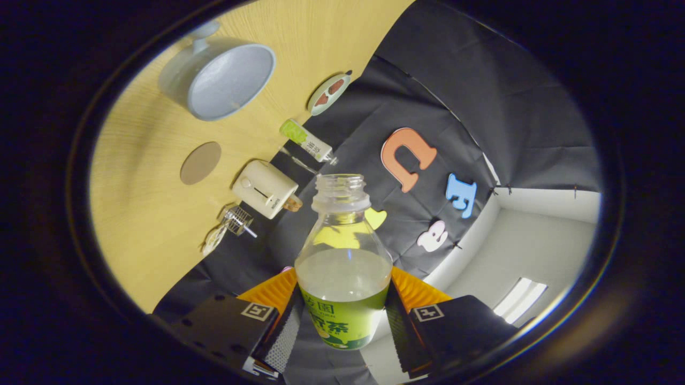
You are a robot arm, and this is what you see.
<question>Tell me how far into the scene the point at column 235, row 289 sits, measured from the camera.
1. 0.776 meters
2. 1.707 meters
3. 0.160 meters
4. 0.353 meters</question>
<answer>1</answer>
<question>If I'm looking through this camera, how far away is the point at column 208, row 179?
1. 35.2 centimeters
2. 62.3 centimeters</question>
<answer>1</answer>
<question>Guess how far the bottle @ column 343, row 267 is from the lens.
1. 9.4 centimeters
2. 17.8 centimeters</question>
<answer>1</answer>
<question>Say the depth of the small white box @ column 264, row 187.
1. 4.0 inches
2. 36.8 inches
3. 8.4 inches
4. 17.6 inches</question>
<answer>4</answer>
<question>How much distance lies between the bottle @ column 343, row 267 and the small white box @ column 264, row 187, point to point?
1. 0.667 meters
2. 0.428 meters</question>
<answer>2</answer>
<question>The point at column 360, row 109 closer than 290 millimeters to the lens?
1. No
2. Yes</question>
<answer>1</answer>
